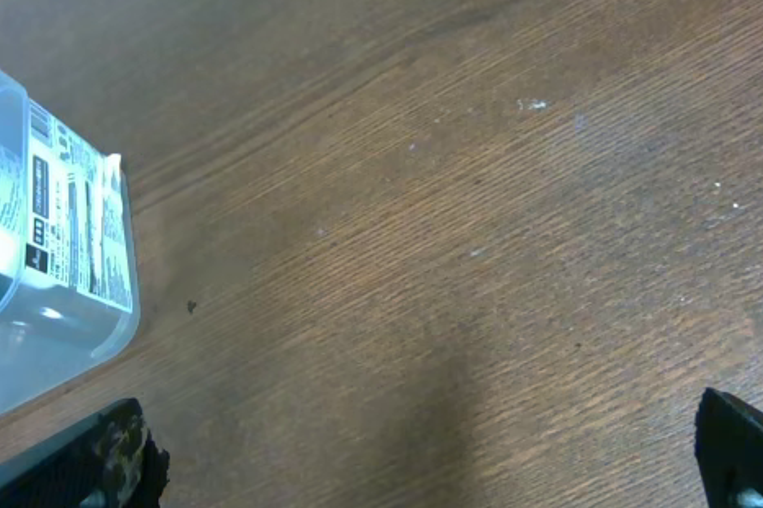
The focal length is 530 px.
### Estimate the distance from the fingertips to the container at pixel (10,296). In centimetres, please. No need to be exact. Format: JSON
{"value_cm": 16}

